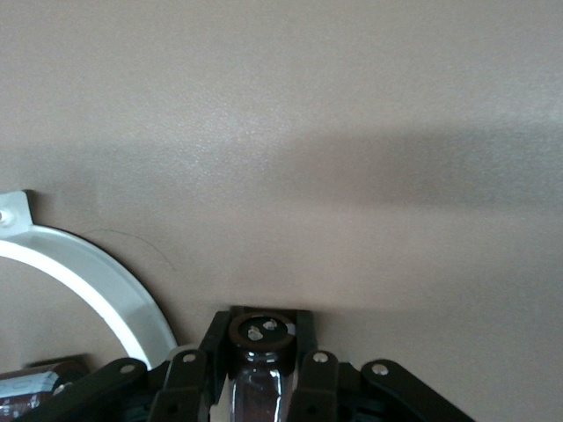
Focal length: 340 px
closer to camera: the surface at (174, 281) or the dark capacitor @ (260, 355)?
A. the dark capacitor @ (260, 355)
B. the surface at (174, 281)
A
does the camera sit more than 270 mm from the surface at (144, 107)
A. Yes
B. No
B
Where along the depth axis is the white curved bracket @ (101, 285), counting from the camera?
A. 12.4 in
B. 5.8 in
B
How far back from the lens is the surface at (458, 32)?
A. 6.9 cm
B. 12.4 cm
B
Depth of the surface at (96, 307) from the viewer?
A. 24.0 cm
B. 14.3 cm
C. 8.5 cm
B
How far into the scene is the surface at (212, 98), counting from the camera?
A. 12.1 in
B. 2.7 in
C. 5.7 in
C
